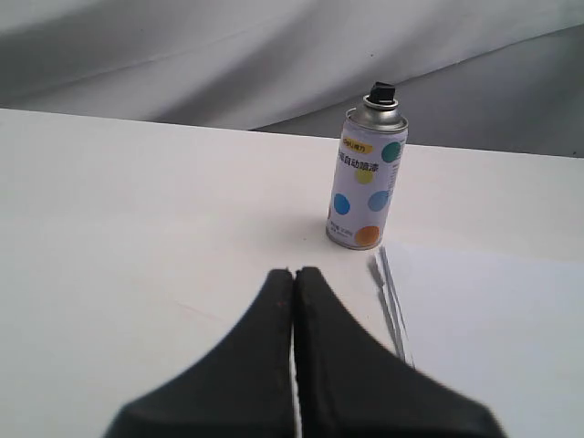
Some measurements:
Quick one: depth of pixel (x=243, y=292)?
15.2 in.
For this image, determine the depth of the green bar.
No green bar visible.
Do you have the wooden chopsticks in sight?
No.
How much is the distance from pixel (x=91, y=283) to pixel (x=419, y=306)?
11.0 in.
